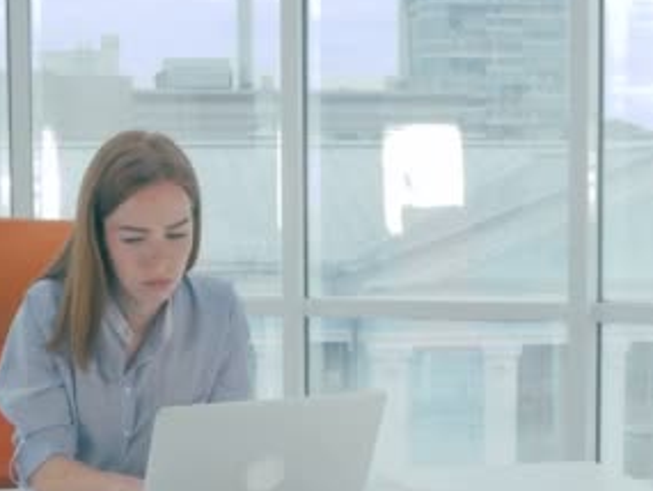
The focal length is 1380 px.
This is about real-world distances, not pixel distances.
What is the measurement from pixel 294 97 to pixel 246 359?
2112 millimetres

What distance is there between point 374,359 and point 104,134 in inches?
44.3

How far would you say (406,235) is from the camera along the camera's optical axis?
4437 mm

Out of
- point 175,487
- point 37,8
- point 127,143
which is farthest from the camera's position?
point 37,8

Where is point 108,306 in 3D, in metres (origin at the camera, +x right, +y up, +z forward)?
(-0.35, -0.10, 2.22)

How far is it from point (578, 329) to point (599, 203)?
1.29 feet

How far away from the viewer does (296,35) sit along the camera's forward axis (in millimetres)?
4353

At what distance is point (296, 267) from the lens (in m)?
4.38

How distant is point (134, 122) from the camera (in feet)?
14.3

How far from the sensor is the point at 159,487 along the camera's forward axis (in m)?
1.61

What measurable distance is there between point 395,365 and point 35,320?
2403mm

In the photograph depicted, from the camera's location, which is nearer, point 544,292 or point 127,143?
point 127,143

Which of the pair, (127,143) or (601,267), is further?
(601,267)

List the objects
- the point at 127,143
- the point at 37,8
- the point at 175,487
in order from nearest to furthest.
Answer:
the point at 175,487 → the point at 127,143 → the point at 37,8

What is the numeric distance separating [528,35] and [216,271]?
4.04ft

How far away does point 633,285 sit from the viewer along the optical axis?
426cm

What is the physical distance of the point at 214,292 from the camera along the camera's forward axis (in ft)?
7.76

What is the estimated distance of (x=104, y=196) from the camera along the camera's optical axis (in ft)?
7.20

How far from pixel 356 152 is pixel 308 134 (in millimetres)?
165

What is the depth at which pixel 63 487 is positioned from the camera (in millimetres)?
2022

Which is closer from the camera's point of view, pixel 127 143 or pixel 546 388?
pixel 127 143

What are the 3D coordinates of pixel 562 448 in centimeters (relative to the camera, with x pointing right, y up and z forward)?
(74, -64, 436)

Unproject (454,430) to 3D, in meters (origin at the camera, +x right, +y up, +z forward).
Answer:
(0.42, -0.60, 4.48)
